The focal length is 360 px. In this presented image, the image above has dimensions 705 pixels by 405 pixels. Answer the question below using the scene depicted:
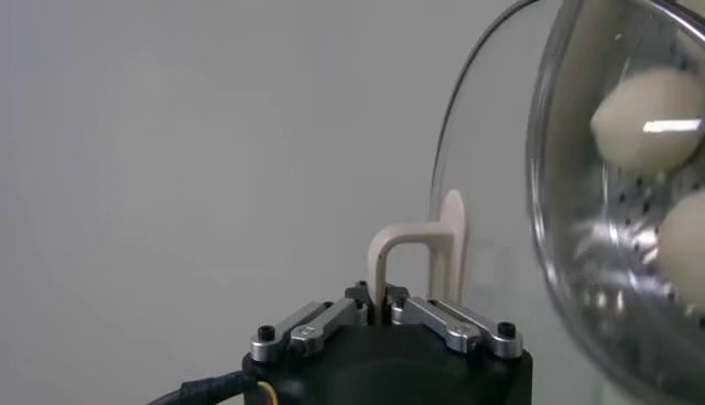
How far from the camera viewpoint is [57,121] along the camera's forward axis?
1.930 feet

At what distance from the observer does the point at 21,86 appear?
1.926 ft

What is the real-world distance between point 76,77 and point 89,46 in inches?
2.11

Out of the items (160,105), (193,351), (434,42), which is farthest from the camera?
(193,351)

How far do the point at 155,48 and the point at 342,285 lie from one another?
1.540 ft

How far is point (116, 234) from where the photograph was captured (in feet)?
1.981

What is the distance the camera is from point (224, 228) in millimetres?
587

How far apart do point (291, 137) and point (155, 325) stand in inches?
15.72

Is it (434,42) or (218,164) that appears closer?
(434,42)

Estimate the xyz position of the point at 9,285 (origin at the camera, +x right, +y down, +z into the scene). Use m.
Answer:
(-0.599, 0.134, 0.629)

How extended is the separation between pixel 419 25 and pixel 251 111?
0.275m

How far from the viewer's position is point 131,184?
59.0cm

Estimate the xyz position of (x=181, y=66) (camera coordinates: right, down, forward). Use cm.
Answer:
(-26.5, -21.9, 55.7)

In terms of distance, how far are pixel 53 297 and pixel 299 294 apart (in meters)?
0.435

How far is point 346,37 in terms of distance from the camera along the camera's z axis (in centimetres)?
52.4

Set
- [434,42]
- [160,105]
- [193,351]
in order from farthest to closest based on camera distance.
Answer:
[193,351] > [160,105] > [434,42]

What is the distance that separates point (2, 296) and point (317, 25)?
0.709 meters

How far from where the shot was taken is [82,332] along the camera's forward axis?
631 mm

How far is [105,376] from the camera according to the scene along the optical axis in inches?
25.19

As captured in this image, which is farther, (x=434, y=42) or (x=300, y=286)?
(x=300, y=286)

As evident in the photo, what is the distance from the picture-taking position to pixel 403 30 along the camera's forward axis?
511 millimetres

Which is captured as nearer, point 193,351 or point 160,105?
point 160,105

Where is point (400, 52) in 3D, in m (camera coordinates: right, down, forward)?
(0.068, -0.224, 0.519)
